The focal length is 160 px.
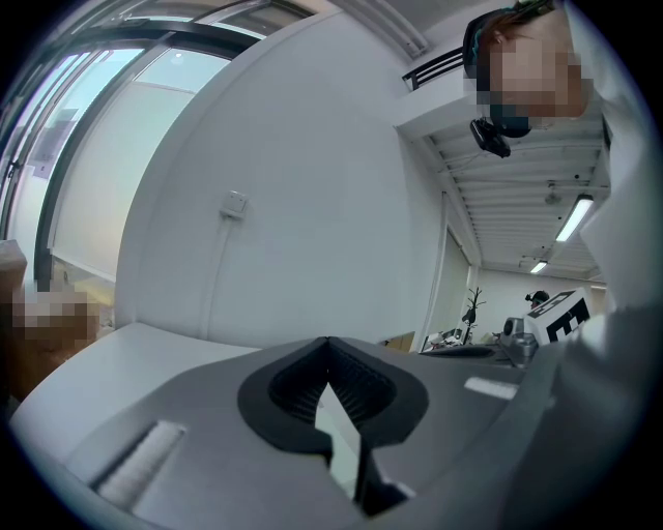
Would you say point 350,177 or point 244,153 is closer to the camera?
point 244,153

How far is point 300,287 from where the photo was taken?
2.260 feet

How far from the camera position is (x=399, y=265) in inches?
44.36

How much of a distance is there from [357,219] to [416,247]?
2.528ft

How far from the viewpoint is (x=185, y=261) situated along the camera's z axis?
43.4cm

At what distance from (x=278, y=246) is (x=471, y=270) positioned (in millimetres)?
5488

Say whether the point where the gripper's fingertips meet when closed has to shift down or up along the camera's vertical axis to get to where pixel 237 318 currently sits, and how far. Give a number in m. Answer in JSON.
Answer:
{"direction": "down", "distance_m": 0.166}

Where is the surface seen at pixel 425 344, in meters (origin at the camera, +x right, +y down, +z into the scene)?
(1.526, 1.317, 2.136)

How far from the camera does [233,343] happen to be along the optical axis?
1.749 ft

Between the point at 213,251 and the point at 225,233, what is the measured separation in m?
0.076

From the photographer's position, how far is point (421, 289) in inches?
55.92

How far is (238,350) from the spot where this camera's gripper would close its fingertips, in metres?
0.561

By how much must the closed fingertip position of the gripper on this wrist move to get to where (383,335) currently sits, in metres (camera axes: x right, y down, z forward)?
(0.397, 0.504, 0.982)

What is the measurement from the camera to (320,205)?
28.12 inches

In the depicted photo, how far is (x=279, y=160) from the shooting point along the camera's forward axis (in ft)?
1.916

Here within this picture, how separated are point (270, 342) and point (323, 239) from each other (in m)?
0.524

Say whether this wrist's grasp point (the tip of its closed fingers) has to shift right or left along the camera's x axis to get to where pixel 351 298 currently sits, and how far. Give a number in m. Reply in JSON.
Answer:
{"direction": "right", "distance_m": 0.113}

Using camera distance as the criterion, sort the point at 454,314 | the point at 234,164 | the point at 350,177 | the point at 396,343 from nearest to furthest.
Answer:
the point at 234,164
the point at 350,177
the point at 396,343
the point at 454,314

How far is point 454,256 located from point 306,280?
10.481 feet

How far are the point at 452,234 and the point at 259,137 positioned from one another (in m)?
3.188

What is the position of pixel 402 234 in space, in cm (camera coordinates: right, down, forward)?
(55.0, -21.5, 112.7)

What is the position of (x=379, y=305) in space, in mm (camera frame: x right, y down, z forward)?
(336, 296, 1023)

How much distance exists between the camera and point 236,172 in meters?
0.500

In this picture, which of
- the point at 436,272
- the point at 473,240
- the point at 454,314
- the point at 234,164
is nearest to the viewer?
the point at 234,164

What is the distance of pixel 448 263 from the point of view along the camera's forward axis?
2372 mm

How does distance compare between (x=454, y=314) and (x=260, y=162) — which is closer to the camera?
(x=260, y=162)
